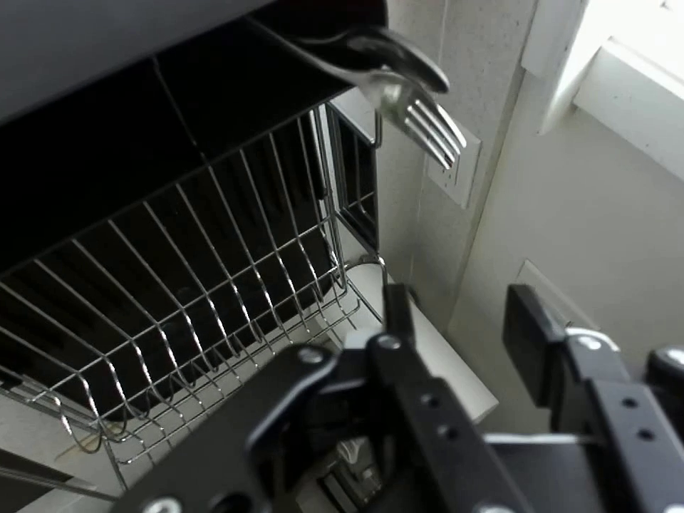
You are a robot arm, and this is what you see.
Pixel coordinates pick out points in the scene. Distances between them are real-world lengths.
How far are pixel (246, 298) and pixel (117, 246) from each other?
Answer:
About 17.5 centimeters
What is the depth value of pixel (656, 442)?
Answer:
About 8.2 centimeters
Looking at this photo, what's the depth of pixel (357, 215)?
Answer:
About 50.7 centimeters
